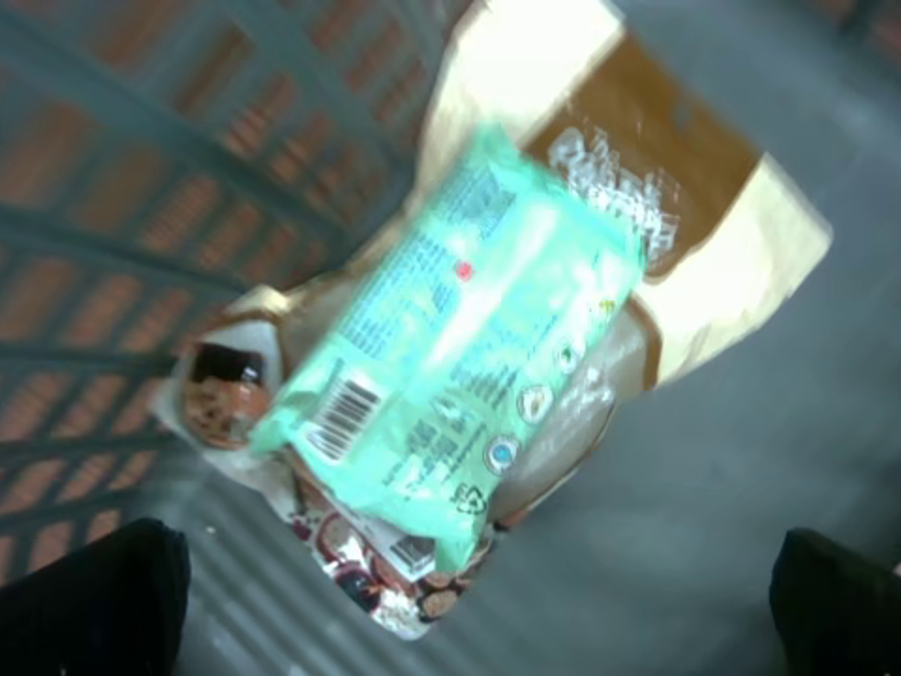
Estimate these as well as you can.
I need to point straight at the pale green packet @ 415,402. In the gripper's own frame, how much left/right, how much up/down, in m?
0.017 m left, then 0.028 m down
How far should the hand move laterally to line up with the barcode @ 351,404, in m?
0.037 m left
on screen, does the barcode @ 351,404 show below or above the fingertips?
above
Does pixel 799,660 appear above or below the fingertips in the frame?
below
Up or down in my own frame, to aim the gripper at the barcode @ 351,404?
down
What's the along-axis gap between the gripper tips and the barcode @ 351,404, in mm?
~90 mm
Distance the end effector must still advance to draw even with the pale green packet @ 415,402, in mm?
~90 mm
